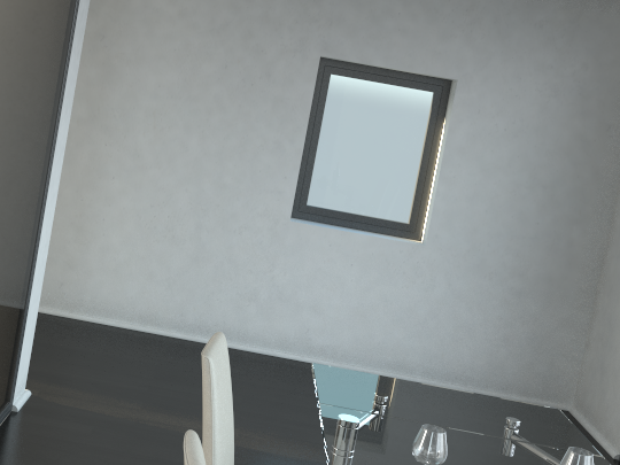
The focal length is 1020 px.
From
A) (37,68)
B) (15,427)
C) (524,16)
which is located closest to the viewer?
(37,68)

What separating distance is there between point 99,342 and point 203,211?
1096 millimetres

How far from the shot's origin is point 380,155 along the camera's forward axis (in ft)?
22.7

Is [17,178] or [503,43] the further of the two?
[503,43]

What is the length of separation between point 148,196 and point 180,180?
24cm

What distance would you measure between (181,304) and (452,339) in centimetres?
180

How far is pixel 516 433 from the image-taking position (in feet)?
11.6

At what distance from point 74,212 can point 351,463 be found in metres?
4.18

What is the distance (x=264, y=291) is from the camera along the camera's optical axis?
6783 mm

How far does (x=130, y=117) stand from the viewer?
6583mm

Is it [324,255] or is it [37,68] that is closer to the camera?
[37,68]

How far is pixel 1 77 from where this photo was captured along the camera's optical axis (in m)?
3.49

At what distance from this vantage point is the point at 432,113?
687cm

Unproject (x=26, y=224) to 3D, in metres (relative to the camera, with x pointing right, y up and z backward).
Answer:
(-1.24, 0.03, -4.39)

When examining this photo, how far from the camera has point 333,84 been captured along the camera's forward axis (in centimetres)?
683

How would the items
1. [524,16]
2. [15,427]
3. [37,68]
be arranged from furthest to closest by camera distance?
[524,16]
[15,427]
[37,68]

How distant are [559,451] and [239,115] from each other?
3736mm

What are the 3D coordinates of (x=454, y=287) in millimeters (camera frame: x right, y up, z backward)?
(938, -356, -6833)

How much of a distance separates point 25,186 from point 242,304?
276cm

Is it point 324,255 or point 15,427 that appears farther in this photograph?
point 324,255

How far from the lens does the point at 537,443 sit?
3459 millimetres

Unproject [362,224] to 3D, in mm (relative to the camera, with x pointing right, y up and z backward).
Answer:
(349, 57, -6952)

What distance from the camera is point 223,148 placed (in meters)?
6.64
